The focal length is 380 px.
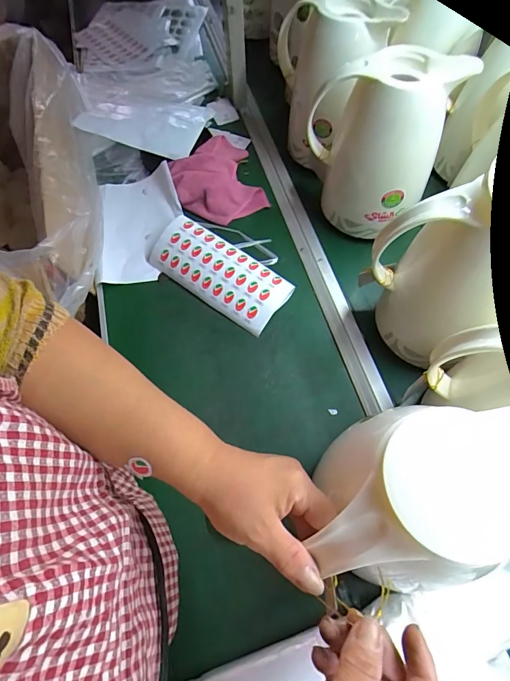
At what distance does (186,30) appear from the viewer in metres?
0.943

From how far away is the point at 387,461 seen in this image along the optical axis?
9.48 inches

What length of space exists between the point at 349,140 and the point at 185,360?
40.6 cm

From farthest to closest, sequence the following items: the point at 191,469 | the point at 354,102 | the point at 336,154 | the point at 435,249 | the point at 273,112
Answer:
the point at 273,112 → the point at 336,154 → the point at 354,102 → the point at 435,249 → the point at 191,469

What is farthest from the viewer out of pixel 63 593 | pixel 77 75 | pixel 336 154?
pixel 77 75

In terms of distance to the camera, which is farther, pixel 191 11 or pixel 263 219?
pixel 191 11

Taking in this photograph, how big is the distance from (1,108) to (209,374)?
709 millimetres

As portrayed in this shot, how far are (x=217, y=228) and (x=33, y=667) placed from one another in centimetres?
59.9

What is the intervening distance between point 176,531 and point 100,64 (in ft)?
3.255

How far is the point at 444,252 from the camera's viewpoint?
41.2cm

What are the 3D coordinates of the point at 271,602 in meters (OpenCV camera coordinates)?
(0.018, 0.286, 0.416)

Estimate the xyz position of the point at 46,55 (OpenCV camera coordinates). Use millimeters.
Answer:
(-376, -514, 685)

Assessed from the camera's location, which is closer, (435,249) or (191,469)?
(191,469)

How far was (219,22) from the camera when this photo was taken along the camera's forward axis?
36.62 inches

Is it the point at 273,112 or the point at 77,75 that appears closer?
the point at 77,75

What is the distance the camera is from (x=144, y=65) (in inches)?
33.91

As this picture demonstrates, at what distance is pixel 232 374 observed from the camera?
0.547m

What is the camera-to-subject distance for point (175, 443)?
0.922 feet

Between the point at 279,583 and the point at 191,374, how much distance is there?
0.279 m

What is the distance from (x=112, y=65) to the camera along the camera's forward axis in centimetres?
87.7

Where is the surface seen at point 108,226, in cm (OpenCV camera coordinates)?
(-26.4, -20.4, 68.3)

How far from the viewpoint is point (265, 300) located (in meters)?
0.571
